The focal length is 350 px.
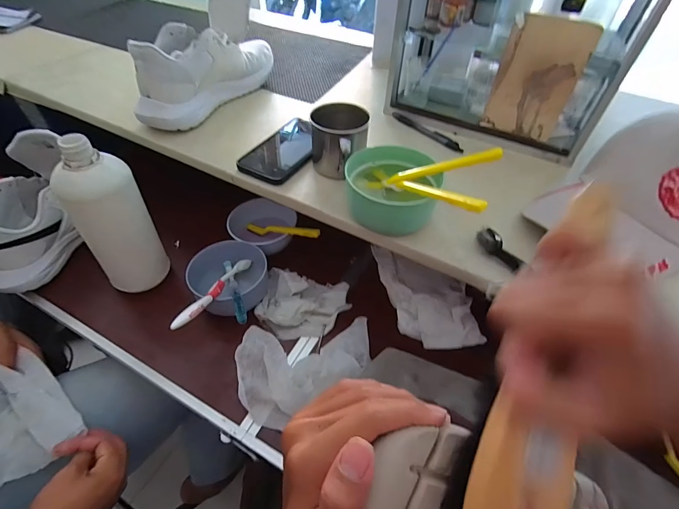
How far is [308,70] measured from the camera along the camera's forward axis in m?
0.695

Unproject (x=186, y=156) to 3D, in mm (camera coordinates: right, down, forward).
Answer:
(-223, -143, 507)

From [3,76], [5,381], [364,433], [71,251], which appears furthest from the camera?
[3,76]

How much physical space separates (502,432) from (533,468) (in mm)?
22

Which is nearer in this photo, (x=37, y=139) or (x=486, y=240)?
(x=486, y=240)

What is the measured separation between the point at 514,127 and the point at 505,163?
0.174 ft

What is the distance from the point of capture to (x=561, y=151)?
50.2 centimetres

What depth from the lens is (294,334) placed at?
47.9 centimetres

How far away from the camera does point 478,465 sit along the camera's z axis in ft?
0.596

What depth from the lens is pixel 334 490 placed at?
170 millimetres

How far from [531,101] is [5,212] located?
0.779m

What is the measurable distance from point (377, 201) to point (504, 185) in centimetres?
25.7

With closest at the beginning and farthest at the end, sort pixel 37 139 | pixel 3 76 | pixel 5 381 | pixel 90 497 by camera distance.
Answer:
1. pixel 90 497
2. pixel 5 381
3. pixel 37 139
4. pixel 3 76

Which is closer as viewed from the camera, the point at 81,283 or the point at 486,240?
the point at 486,240

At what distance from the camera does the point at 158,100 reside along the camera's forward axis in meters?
0.496

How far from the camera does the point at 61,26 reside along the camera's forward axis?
840mm

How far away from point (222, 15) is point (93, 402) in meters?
0.616

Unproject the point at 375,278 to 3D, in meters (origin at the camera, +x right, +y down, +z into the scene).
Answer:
(0.057, 0.038, 0.550)

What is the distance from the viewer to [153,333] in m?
0.495

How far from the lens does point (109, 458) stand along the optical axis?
1.267ft

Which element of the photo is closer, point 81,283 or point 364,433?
point 364,433

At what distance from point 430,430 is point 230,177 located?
404 mm

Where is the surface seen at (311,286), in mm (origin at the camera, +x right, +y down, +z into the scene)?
(-43, 49, 535)
